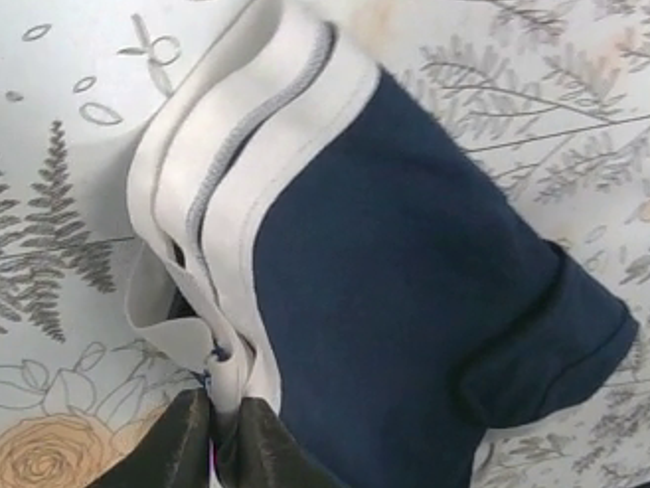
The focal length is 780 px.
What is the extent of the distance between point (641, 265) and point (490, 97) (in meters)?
0.120

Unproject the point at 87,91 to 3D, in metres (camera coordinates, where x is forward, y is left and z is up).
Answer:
(0.175, 0.054, 0.035)

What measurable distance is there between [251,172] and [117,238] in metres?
0.040

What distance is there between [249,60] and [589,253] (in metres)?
0.161

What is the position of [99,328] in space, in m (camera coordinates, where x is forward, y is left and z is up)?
(0.206, 0.061, -0.023)

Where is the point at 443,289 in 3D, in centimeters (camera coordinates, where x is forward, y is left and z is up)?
(25.0, -3.7, -1.5)

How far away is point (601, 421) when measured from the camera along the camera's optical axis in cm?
36.1

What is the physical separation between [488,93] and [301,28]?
0.072 meters

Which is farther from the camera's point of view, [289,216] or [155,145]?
[289,216]

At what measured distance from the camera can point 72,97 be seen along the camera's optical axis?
0.571 ft

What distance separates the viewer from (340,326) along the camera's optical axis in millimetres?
239

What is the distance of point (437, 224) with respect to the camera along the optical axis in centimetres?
23.8

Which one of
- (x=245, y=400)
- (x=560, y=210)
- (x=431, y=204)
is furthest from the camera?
(x=560, y=210)

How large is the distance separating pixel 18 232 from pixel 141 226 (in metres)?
0.030

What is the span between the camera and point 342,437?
10.05 inches

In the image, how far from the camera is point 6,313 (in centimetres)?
19.0

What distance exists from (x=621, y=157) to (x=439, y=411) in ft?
0.346

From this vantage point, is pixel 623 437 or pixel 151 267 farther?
pixel 623 437

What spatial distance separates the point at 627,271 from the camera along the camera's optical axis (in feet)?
1.027

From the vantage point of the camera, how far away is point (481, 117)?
238mm

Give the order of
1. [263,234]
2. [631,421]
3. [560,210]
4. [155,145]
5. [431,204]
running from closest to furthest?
[155,145]
[263,234]
[431,204]
[560,210]
[631,421]

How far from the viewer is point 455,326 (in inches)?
10.13

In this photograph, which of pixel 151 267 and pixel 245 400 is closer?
pixel 245 400
